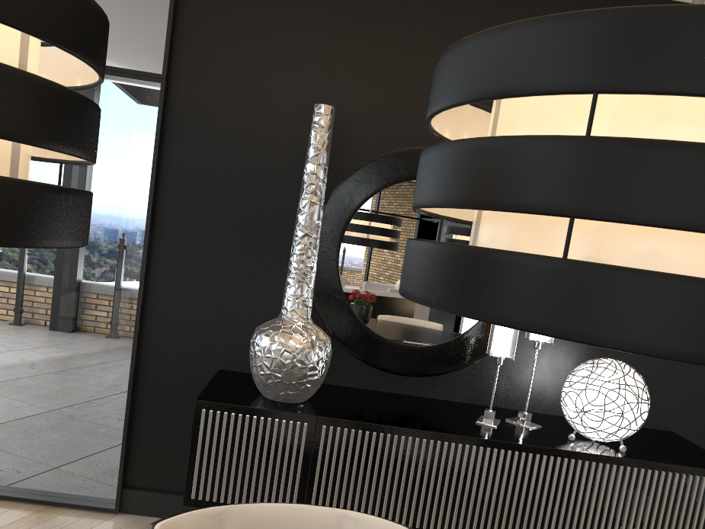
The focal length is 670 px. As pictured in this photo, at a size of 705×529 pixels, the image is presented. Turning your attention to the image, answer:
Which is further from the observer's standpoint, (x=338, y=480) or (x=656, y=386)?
(x=656, y=386)

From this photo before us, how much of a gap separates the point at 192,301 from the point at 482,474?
1521 mm

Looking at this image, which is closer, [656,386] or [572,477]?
[572,477]

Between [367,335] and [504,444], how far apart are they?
2.76 feet

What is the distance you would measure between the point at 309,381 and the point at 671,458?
5.02 feet

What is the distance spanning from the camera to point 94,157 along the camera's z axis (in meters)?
0.79

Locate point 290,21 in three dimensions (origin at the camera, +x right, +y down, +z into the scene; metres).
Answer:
(-0.28, -1.08, 3.10)

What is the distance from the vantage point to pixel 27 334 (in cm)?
310

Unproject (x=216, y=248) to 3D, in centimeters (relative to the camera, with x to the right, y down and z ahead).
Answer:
(-63, -7, 313)

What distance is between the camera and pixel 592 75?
546 millimetres

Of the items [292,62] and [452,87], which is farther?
[292,62]

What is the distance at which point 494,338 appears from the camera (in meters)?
2.86

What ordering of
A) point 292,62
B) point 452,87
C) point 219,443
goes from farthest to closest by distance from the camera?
point 292,62
point 219,443
point 452,87

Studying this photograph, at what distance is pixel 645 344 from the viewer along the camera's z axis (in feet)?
1.70

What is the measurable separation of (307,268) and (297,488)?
877mm

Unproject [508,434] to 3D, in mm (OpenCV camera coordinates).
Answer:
(646, 703, 2741)

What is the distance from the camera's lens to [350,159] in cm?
314

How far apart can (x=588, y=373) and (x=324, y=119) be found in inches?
58.7

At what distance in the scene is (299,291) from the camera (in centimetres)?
273

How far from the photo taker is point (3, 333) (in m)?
3.10

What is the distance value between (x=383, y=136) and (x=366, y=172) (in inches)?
7.2

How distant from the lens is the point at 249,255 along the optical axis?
314 centimetres

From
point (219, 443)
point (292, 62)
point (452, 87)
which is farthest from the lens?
point (292, 62)
